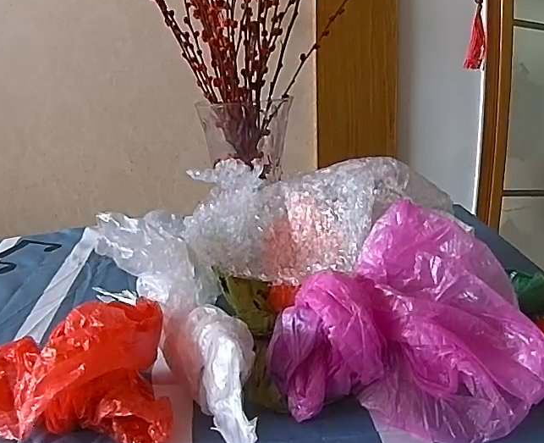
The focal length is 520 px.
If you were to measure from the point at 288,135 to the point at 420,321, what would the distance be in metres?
0.822

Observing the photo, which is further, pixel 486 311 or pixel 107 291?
pixel 107 291

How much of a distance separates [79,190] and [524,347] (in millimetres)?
969

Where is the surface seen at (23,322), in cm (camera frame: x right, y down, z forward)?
(-22.5, 7.9, 42.2)

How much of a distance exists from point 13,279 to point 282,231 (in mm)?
335

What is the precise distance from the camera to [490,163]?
1069mm

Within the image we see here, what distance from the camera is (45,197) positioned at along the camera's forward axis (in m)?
1.037

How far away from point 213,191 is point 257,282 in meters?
0.075

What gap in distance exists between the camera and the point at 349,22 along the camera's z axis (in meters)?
0.962

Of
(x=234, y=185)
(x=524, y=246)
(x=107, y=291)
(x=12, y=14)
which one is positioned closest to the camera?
(x=234, y=185)

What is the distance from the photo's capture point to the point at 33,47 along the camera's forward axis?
93.8 centimetres

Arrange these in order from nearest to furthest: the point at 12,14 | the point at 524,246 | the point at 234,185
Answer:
the point at 234,185
the point at 12,14
the point at 524,246

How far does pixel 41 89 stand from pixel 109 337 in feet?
2.850

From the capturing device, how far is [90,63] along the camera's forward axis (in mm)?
963

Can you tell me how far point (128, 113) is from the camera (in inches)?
39.49

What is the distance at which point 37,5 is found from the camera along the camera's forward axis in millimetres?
912

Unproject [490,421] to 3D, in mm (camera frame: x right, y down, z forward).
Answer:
(115, 103, 243)

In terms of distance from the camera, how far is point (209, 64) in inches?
26.79

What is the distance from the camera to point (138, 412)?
253mm

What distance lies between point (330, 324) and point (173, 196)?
847 mm

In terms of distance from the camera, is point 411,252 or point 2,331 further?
point 2,331

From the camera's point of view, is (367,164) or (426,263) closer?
(426,263)

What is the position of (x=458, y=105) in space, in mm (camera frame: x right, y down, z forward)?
(386, -261, 1049)
